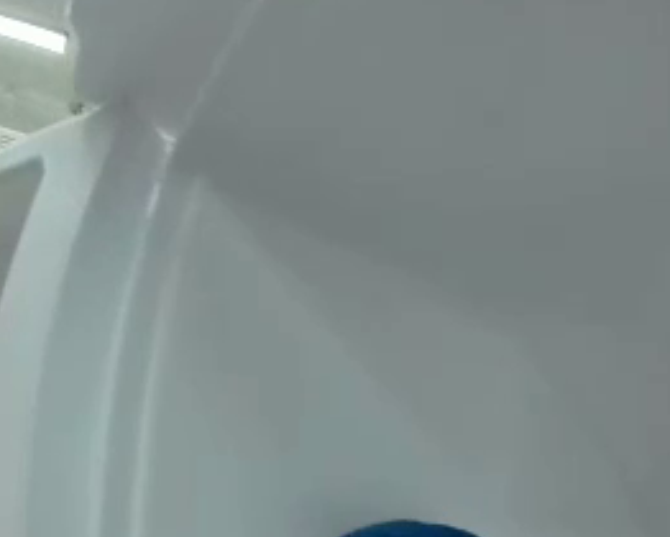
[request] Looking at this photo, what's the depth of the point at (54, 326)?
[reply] It's roughly 9.9 cm from the lens.
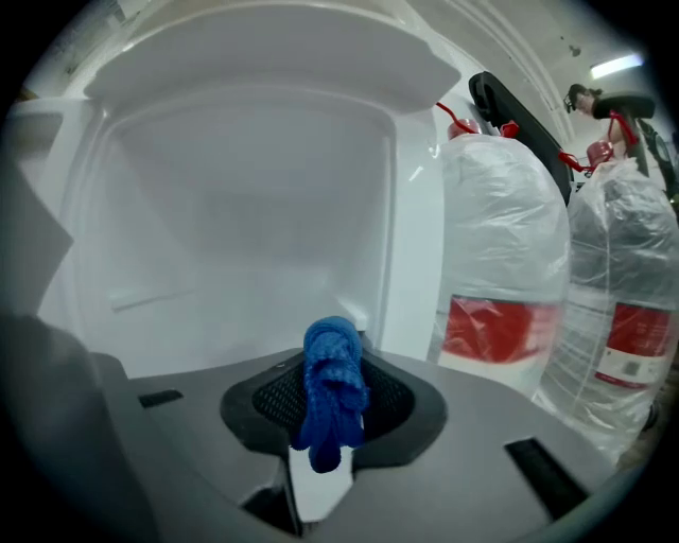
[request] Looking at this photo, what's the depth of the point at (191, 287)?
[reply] It's roughly 19.3 cm from the lens.
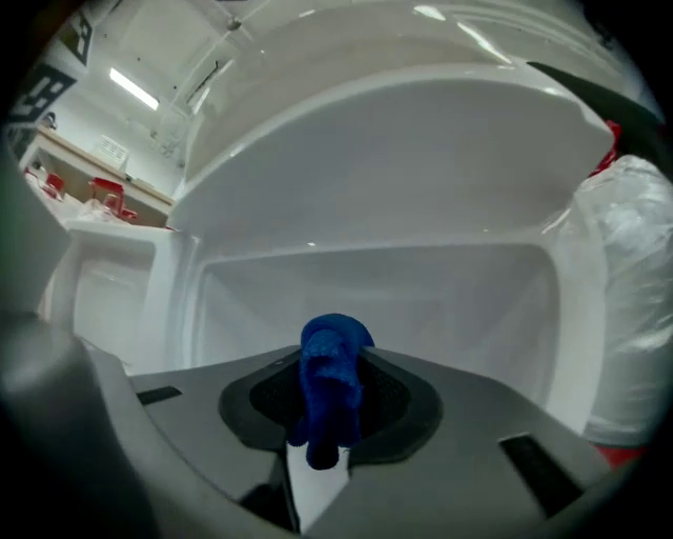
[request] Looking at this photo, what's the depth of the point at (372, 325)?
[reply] It's roughly 21.0 cm from the lens.
